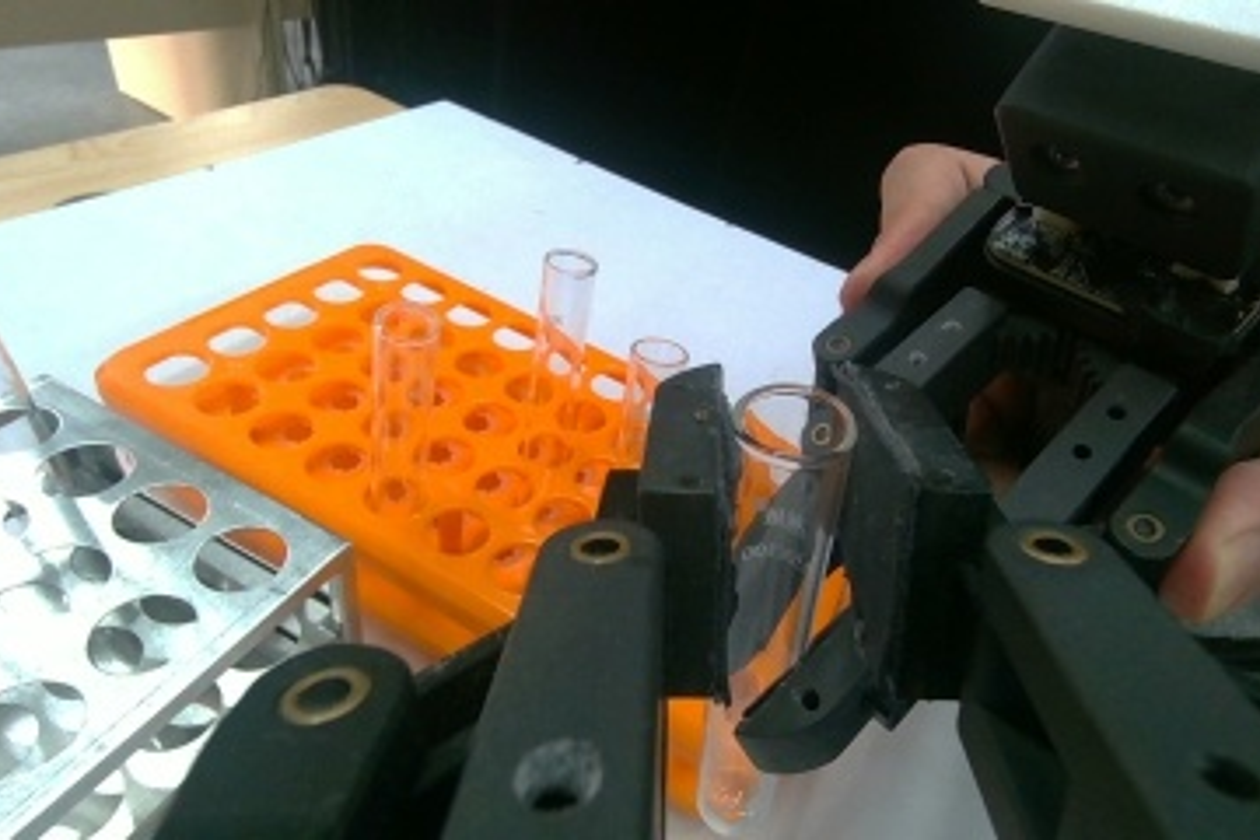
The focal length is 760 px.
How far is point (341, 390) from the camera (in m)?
0.255
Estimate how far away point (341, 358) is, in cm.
26.3
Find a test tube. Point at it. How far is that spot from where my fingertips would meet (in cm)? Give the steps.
Where the fingertips would meet: pixel (771, 463), depth ≈ 11.2 cm
Test tube: pixel (407, 323), depth ≈ 18.4 cm
Forward = object depth - fingertip depth = 18.4 - 11.2 = 7.2 cm
Right of the fingertips ≈ -8.1 cm
Down from the fingertips ≈ -3.0 cm
Straight-line distance = sqrt(forward^2 + right^2 + down^2) = sqrt(7.2^2 + (-8.1)^2 + (-3.0)^2) = 11.2 cm
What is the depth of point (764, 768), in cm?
11.5
